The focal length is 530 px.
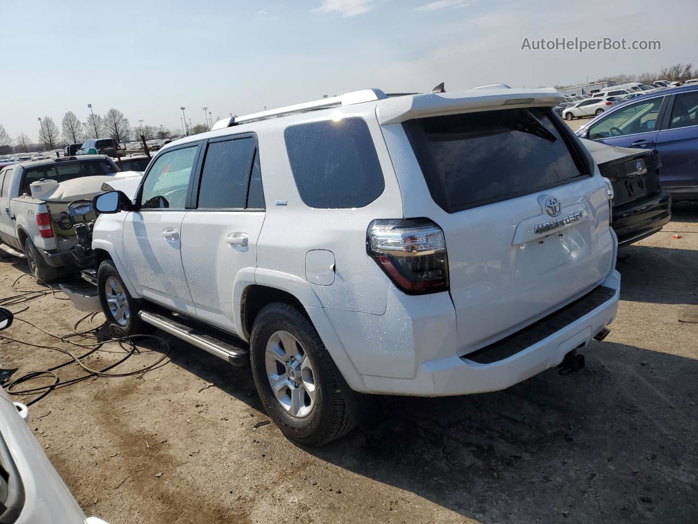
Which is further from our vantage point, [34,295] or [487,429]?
[34,295]

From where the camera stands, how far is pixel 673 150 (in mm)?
7195

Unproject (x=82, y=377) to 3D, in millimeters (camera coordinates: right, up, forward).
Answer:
(-2334, -1015, 4672)

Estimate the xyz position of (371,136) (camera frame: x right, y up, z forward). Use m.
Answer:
(0.11, 0.62, 2.63)

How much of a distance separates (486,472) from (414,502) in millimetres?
434

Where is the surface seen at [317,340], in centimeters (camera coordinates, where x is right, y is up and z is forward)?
(-17, -42, 286)

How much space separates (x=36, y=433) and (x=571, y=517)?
140 inches

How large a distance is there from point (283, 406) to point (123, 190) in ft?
14.2

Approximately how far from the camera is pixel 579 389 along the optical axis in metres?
3.52

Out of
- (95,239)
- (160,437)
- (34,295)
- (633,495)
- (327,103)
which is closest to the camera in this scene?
(633,495)

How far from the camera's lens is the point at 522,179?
111 inches

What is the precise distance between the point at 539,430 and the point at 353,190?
1.78 meters

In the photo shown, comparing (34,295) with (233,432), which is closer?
(233,432)

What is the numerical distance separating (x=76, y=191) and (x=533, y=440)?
7077mm

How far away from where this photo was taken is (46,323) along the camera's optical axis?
251 inches

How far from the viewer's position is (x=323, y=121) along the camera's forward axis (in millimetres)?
2916

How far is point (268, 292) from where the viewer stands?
129 inches

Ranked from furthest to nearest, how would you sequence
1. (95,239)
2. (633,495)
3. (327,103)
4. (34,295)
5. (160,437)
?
(34,295)
(95,239)
(160,437)
(327,103)
(633,495)

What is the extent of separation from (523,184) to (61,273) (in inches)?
303

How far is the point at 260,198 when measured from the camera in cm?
329

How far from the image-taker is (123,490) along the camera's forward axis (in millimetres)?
3066

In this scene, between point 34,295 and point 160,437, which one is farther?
point 34,295

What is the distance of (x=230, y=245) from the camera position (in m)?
3.41
